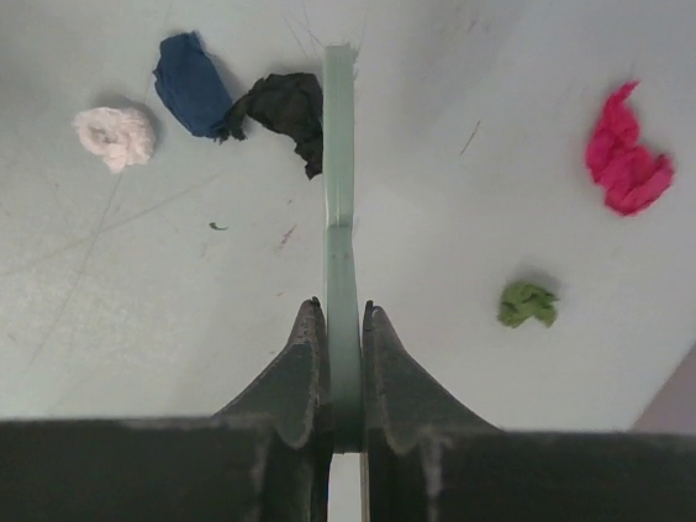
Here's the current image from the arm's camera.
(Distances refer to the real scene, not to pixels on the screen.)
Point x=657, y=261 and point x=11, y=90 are 45.1 cm apart.
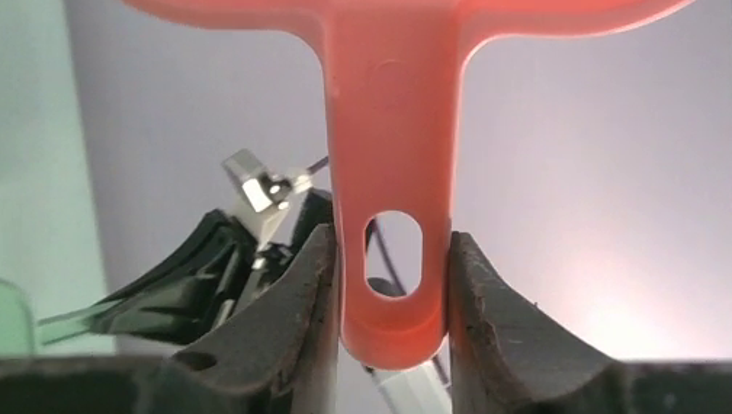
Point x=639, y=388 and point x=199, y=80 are 87.8 cm apart.
